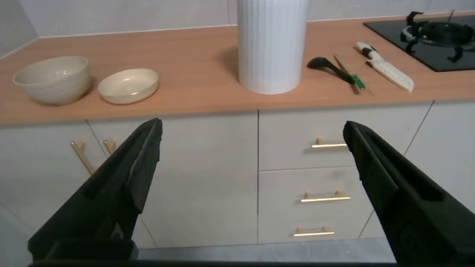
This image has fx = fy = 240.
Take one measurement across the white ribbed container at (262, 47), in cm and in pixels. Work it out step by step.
Real size ≈ 12.6 cm
Edges: (239, 47), (303, 47)
Size in pixels = 303 - 239 = 64 px
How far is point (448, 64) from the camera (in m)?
0.593
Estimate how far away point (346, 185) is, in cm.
70.7
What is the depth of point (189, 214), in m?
0.784
